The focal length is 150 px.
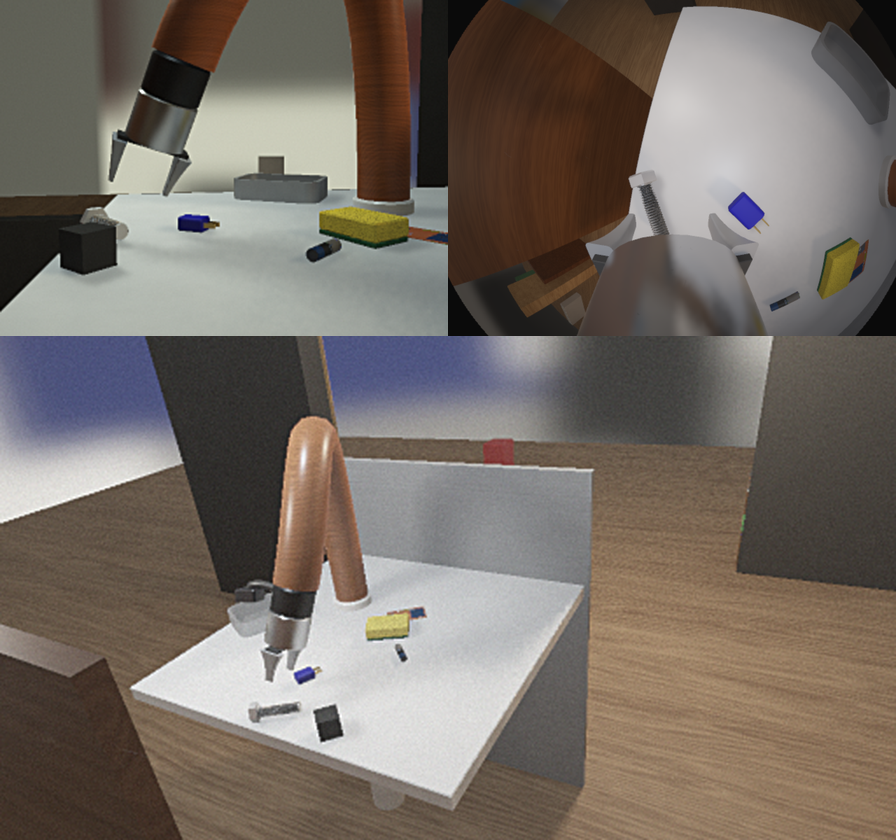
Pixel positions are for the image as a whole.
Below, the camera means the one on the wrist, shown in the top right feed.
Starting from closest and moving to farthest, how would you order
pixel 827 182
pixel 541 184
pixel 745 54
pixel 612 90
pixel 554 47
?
pixel 827 182 → pixel 745 54 → pixel 554 47 → pixel 541 184 → pixel 612 90

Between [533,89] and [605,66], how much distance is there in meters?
0.290

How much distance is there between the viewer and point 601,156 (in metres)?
0.593

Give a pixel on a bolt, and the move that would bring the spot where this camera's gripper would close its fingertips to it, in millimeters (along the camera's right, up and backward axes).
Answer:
(649, 201), offset (-26, 7, -49)

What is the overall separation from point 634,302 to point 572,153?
54.4 centimetres

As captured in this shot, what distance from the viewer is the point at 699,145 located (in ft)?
0.584

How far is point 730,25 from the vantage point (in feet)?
0.504

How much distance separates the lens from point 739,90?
15.9 cm

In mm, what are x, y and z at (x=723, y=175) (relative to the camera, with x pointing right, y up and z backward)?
(59, -8, -170)

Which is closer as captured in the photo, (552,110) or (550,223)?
(552,110)

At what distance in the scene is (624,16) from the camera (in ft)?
3.238

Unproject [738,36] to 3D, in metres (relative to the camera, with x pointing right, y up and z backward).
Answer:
(0.096, 0.191, -0.152)

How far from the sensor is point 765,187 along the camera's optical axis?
15.4cm

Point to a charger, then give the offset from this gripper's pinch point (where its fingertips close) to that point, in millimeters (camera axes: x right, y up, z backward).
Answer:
[746, 211], offset (78, 0, -17)

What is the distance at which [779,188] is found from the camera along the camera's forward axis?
0.148 meters

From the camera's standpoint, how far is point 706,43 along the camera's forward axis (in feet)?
0.550

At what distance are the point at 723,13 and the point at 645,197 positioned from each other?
1.026 feet

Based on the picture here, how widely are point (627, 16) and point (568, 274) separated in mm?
2426

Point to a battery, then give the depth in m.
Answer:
(783, 300), 0.129 m

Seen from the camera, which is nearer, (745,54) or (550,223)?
(745,54)
